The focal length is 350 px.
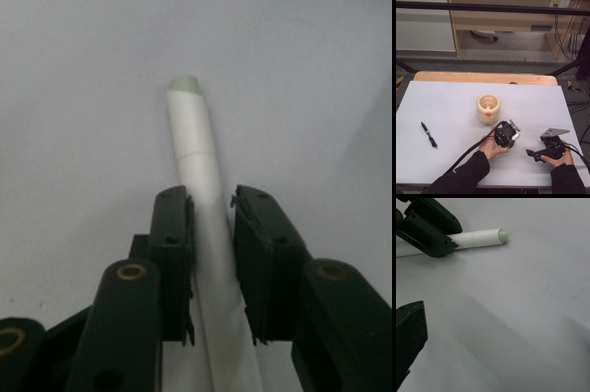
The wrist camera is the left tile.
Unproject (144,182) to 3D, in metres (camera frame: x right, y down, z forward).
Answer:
(-0.017, -0.005, 0.116)

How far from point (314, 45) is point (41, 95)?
10.1cm

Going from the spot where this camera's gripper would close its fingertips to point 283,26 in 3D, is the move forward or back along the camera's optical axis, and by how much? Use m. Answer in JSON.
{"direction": "forward", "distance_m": 0.022}

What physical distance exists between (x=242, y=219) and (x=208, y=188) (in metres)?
0.01

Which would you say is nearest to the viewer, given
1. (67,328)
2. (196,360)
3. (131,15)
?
(67,328)

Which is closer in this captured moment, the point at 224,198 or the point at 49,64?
the point at 224,198

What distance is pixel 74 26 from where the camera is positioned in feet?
0.43

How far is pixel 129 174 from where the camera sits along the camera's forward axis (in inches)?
4.59

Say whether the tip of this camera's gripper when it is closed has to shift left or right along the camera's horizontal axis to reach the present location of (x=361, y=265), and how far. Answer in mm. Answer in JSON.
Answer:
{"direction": "right", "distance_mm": 48}

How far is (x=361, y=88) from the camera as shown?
0.13 metres

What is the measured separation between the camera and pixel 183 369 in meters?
0.09

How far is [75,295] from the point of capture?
0.346ft

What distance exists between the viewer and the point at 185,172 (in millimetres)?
101

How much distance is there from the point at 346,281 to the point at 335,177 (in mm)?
60

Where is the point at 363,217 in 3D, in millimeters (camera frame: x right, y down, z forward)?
(53, 7, 117)

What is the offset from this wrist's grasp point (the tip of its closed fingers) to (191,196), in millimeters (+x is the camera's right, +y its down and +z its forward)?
(-5, -6, -17)

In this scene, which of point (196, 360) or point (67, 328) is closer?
point (67, 328)

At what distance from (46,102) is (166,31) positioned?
2.02 inches

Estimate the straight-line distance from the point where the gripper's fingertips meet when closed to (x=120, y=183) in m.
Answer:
0.03

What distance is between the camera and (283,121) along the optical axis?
124 mm

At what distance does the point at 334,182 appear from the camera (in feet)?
0.39

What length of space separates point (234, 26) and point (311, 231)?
8.0cm

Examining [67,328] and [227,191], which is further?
[227,191]

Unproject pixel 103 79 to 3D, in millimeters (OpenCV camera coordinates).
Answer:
(-33, -42, 125)

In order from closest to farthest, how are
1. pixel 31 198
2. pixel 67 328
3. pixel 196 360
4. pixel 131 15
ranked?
pixel 67 328, pixel 196 360, pixel 31 198, pixel 131 15

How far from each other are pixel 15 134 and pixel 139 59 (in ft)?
0.17

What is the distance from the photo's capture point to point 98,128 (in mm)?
120
